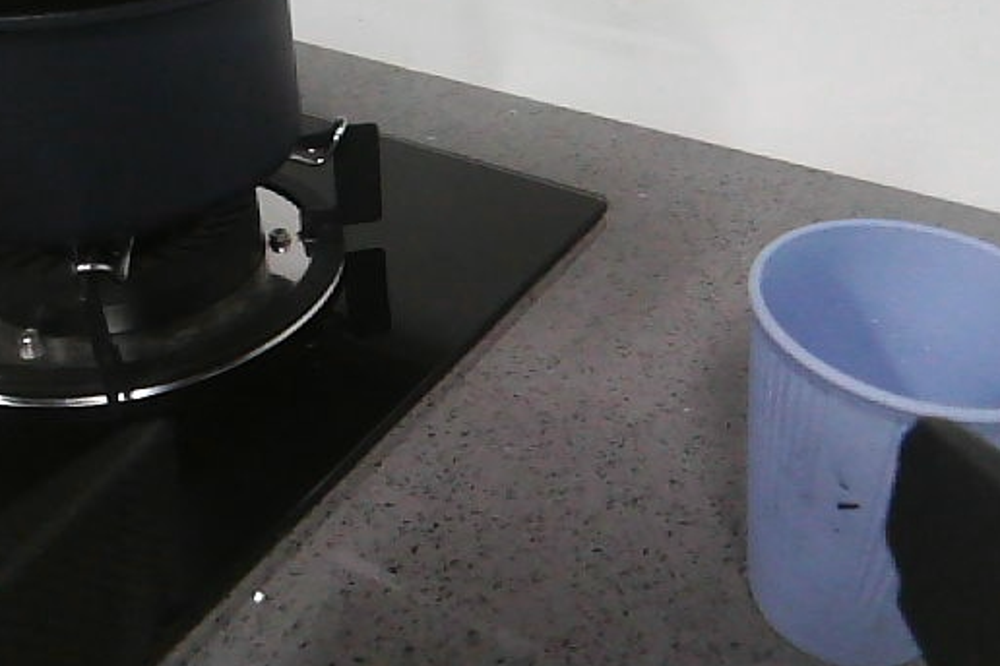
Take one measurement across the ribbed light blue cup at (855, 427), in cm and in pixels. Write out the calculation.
Physical size ≈ 11.9 cm
Edges: (751, 585), (981, 240)
Size in pixels = √((981 − 751)² + (585 − 240)²) = 415 px
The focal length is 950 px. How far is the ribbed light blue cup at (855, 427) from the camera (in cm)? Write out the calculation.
Depth = focal length × physical size / size in pixels = 950 × 11.9 / 415 = 27.2 cm
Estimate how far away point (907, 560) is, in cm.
10.0
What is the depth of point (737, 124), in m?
0.549
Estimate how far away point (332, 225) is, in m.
0.437
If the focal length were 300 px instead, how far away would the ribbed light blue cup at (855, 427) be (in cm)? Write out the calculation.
Depth = focal length × physical size / size in pixels = 300 × 11.9 / 415 = 8.6 cm
